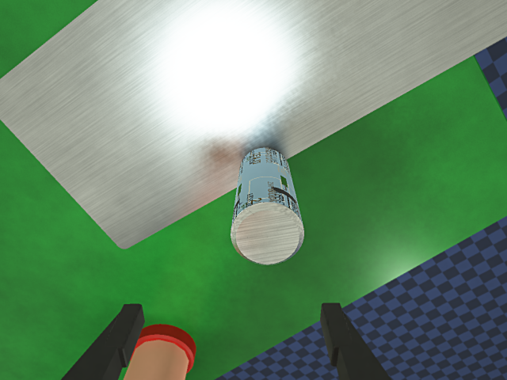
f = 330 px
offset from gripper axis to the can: 19 millimetres to the right, 13 millimetres up
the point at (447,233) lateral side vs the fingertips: right
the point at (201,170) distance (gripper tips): 221 millimetres
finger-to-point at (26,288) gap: 403 millimetres
